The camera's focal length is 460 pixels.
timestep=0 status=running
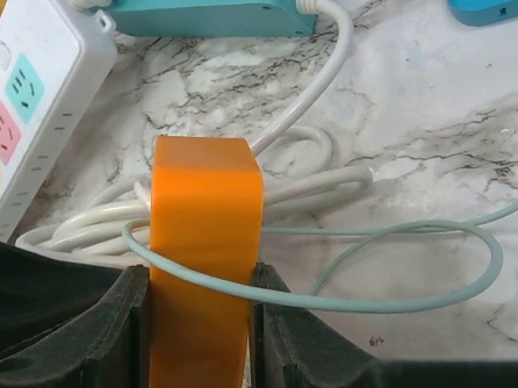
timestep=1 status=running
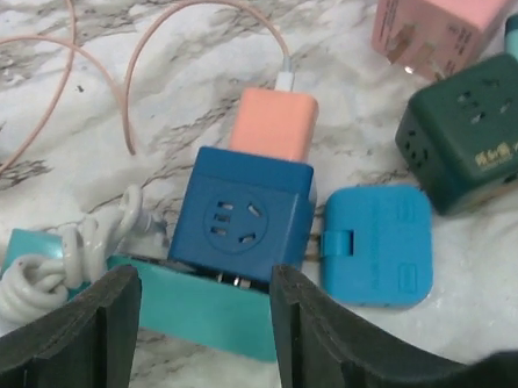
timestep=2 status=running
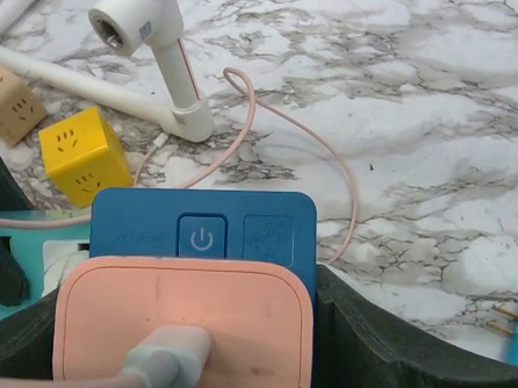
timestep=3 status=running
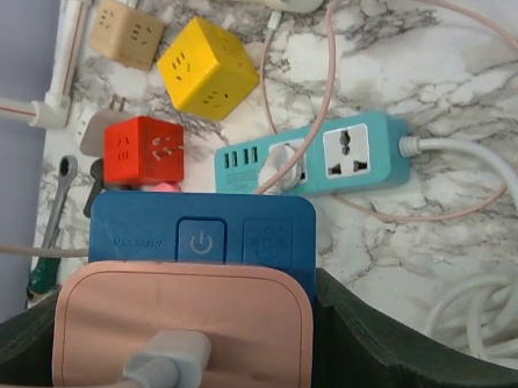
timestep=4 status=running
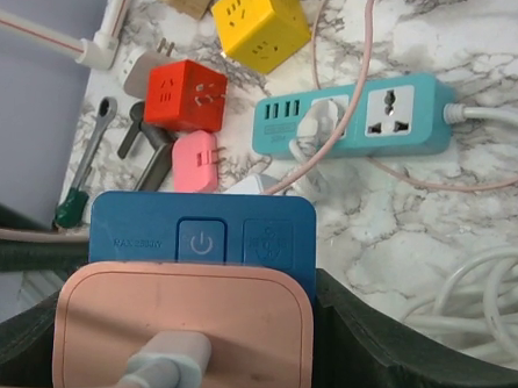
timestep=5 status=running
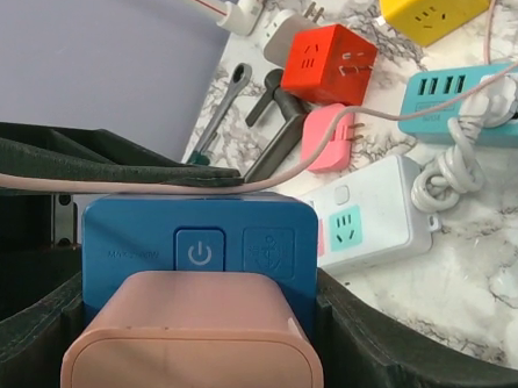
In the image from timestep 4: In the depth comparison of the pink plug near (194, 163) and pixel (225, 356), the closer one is pixel (225, 356).
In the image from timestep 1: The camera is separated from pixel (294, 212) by 8.4 inches.
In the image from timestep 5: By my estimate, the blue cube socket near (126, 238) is 4.3 inches from the camera.
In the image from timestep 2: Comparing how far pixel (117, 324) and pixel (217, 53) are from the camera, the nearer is pixel (117, 324).
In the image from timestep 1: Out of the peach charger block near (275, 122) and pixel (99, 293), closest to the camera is pixel (99, 293).
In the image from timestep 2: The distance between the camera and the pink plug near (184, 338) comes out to 3.3 inches.
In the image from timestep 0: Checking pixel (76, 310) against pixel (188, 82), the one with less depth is pixel (76, 310).
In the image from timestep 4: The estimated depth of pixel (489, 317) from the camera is 10.2 inches.
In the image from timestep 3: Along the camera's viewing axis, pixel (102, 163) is 20.7 inches out.
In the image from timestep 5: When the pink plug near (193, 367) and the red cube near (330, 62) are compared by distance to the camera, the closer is the pink plug.
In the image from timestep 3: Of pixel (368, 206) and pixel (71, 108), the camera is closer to pixel (368, 206).
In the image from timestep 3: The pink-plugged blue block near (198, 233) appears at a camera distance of 4.5 inches.
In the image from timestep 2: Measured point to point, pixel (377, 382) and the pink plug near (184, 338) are 1.4 inches apart.
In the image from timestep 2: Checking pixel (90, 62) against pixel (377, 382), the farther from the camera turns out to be pixel (90, 62).
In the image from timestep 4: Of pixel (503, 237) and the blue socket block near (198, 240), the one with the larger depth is pixel (503, 237).
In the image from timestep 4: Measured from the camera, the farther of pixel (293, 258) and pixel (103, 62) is pixel (103, 62).
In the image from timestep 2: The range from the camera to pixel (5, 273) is 6.5 inches.
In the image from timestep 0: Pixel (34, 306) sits 5.9 inches from the camera.
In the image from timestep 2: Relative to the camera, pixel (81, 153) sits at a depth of 14.9 inches.
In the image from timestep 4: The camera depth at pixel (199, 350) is 3.3 inches.
